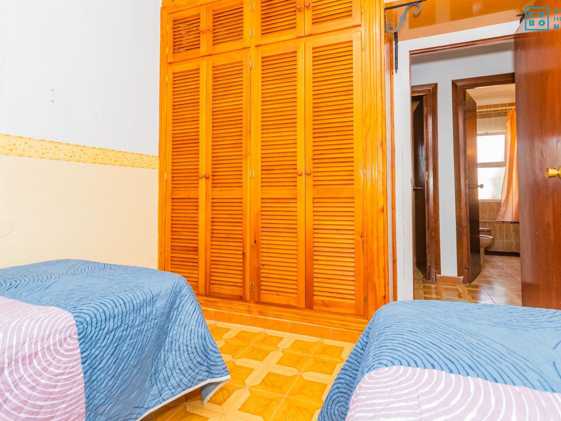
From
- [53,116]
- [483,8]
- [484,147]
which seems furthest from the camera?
[484,147]

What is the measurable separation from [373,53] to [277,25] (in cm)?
70

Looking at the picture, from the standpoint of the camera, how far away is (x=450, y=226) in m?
3.36

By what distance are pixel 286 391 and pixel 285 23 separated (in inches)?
87.1

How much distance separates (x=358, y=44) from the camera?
185 centimetres

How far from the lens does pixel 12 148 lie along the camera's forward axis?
1514 millimetres

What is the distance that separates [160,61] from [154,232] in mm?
1377

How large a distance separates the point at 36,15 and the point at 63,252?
128cm

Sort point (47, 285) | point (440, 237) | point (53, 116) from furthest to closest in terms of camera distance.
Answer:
point (440, 237)
point (53, 116)
point (47, 285)

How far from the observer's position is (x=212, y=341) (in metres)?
1.25

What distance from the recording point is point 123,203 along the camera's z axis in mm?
2104

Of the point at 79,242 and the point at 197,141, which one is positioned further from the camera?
the point at 197,141

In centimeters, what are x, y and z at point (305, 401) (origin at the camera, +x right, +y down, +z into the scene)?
(11, 84, 131)

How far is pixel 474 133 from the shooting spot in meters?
3.76

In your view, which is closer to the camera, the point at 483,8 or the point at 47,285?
the point at 47,285

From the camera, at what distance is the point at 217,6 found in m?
2.22

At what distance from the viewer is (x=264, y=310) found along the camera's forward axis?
2070 mm

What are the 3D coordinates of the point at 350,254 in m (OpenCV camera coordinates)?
(0.44, 0.28, 1.86)

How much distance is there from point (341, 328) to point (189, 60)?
225 cm

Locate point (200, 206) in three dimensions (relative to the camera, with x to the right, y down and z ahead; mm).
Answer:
(-597, -30, 2248)

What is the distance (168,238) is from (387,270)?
5.43 feet

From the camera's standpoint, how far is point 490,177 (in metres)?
5.64
